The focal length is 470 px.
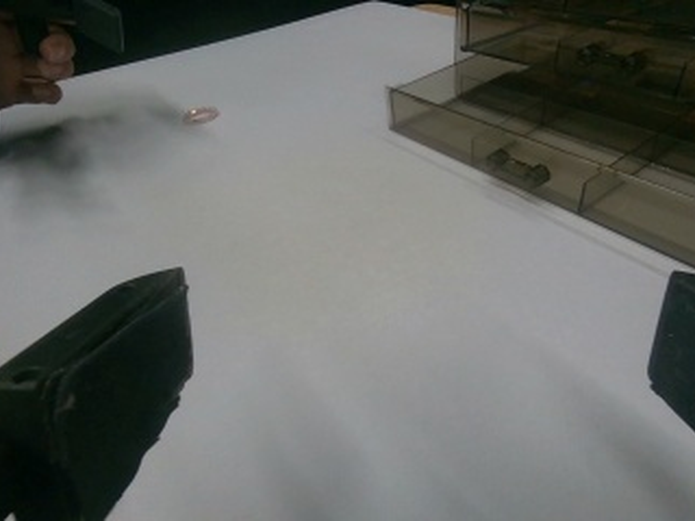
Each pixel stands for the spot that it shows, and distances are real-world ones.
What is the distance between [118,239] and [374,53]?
0.308m

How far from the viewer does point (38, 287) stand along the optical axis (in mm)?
241

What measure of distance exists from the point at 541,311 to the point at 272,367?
109 mm

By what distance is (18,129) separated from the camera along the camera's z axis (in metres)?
0.411

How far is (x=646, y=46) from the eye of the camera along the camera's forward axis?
0.769 ft

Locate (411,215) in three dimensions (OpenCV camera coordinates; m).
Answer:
(0.034, -0.023, 0.246)

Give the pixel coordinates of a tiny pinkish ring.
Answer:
(200, 113)

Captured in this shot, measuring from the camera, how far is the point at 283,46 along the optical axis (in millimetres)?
505

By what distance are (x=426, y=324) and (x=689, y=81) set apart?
0.609 ft

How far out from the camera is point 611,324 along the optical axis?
0.579 feet

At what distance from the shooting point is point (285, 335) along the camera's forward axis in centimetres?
19.5

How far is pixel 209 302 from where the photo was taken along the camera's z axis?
0.215 m

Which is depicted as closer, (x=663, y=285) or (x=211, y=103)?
(x=663, y=285)

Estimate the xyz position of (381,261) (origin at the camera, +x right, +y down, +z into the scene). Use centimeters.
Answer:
(1.6, 0.1, 22.2)

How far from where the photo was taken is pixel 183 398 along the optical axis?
0.177m

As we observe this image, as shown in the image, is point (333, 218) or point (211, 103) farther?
point (211, 103)

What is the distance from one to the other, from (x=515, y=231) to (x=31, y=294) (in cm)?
23.9
